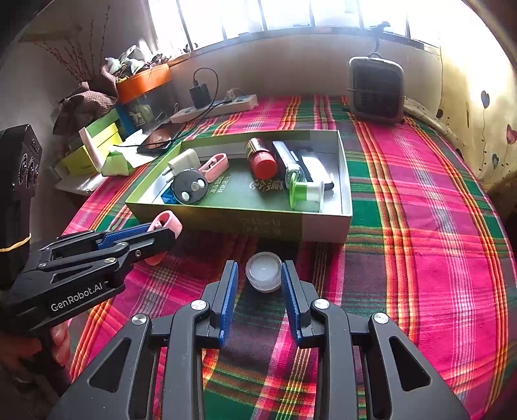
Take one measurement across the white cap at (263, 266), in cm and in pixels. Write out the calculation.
Actual size: about 3.1 cm
Edges: (262, 292), (264, 251)
Size in the image = sqrt((264 - 262)^2 + (292 - 251)^2) = 41 px
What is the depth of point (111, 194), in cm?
30.9
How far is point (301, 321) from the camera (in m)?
0.07
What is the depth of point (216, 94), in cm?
58.2
